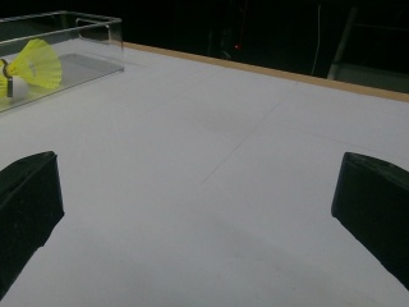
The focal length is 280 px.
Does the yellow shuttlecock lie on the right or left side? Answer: left
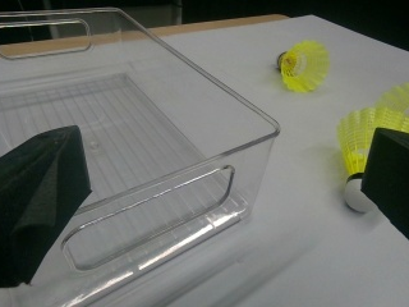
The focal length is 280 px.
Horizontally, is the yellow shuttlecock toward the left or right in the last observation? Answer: right
